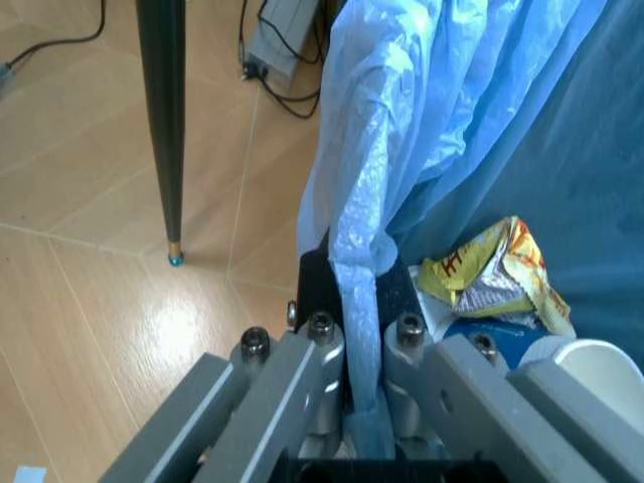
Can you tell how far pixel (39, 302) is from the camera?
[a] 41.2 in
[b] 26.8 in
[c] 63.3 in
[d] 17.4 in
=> b
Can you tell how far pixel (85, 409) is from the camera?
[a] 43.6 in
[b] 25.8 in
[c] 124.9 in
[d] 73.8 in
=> b
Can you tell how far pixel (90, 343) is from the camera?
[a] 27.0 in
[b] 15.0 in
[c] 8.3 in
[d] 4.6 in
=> a
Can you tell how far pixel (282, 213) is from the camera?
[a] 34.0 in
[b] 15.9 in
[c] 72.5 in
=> a
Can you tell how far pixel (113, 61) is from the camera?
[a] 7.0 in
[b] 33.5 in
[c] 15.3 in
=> b
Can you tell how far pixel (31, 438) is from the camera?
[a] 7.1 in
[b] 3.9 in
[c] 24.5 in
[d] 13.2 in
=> c
